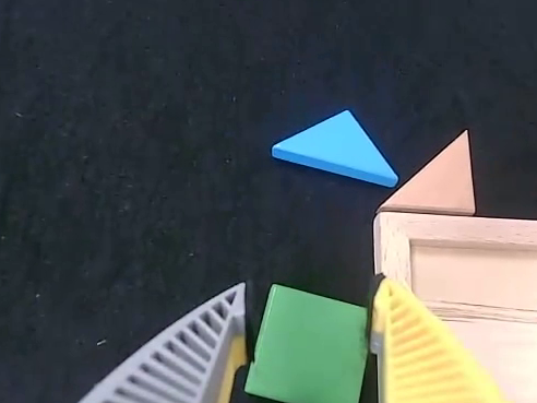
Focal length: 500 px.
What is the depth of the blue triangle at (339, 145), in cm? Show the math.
Real size ≈ 2.5 cm
Endpoints: (332, 173), (349, 111)
Apparent size = sqrt((349 - 332)^2 + (173 - 111)^2) = 64 px
Depth = focal length * real size / apparent size = 500 * 2.5 / 64 = 19.5 cm
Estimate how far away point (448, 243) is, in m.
0.174
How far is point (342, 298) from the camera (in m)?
0.168
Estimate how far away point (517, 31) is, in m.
0.211
